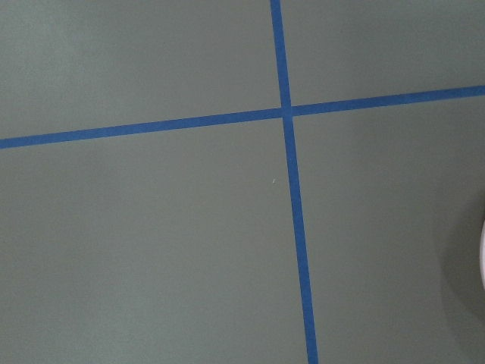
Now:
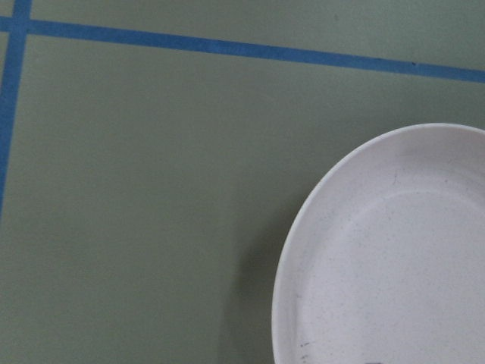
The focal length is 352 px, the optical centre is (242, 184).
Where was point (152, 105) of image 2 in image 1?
[369, 144]
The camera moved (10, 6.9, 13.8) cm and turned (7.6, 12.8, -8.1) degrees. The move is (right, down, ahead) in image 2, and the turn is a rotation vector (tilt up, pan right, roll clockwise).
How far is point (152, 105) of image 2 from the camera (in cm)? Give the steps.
Match in image 1: (369, 144)
Lens distortion: small
Without the rotation = (369, 144) rotated by (-7.6, -12.8, 8.1) degrees = (286, 204)
Shift in x = 286 − 152 = 134 px
Pixels from centre = 286 − 242 = 44 px
Depth = (focal length × move right − pixels from centre × move ahead) ÷ shift = (352 × 10 − 44 × 13.8) ÷ 134 = (3520 − 607.2) ÷ 134 = 2912.8 ÷ 134 = 21.7 cm
